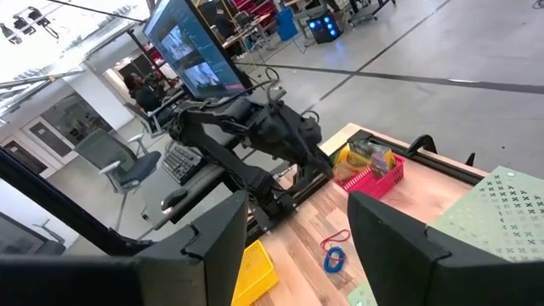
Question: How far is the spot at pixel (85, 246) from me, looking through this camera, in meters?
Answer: 3.20

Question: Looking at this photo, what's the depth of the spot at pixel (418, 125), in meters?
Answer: 2.18

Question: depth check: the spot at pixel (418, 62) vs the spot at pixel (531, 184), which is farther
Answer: spot at pixel (418, 62)

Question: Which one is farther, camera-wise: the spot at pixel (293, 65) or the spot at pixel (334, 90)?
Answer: spot at pixel (293, 65)

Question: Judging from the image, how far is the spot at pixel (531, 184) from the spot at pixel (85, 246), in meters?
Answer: 3.93

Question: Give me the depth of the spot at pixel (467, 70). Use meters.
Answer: 2.36

